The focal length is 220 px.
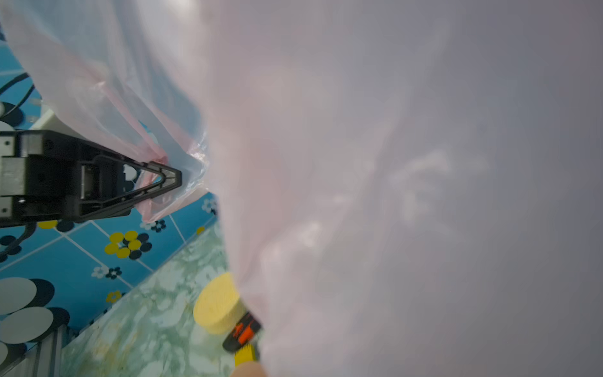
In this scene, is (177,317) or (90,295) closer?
(177,317)

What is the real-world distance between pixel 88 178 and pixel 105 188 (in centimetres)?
1.4

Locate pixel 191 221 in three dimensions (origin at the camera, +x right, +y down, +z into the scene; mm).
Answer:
(-358, 102, 748)

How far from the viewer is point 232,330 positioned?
15.79 inches

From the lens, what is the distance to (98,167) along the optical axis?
0.688 ft

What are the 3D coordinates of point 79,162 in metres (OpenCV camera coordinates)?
(-0.189, -0.021, 0.201)

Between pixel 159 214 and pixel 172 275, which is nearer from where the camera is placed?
pixel 159 214

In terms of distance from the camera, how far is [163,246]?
706 mm

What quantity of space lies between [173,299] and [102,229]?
0.272 metres

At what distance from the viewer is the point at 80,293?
0.605m

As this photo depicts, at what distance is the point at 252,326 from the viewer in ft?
1.287

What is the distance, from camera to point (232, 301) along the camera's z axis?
42.4 cm

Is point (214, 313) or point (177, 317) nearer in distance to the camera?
point (214, 313)

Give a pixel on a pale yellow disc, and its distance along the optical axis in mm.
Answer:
(216, 308), 426 mm

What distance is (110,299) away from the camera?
2.117 feet

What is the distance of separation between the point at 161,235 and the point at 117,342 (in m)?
0.264

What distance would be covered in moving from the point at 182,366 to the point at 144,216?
0.320 meters

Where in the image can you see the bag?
[410, 161]

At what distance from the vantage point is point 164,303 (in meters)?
0.529
